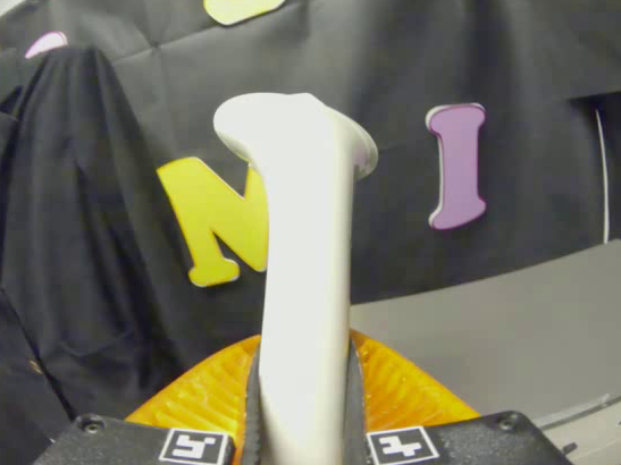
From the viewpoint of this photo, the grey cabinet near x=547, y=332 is three hundred twenty millimetres away.
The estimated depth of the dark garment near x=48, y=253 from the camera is three hundred millimetres.
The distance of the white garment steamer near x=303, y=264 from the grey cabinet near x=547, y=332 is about three hundred forty-two millimetres.
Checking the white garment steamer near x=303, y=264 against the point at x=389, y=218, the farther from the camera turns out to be the point at x=389, y=218.
